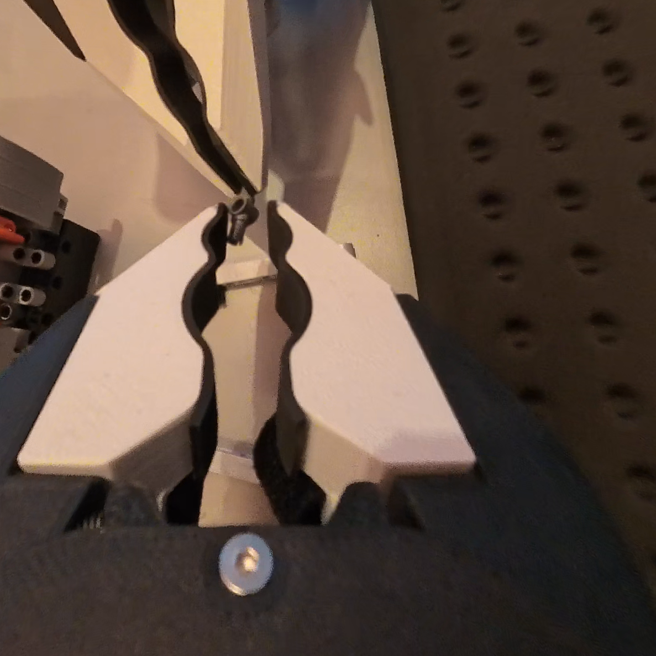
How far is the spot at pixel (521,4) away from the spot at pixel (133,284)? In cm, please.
Around 17.8 centimeters.

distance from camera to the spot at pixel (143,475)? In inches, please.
Approximately 2.6 inches.

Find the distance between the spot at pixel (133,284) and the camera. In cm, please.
Approximately 9.0 centimeters.

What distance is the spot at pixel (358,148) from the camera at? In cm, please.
Maybe 18.9 centimeters.

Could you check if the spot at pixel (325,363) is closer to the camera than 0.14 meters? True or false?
True.

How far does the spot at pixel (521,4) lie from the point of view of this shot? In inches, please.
It's roughly 6.5 inches from the lens.

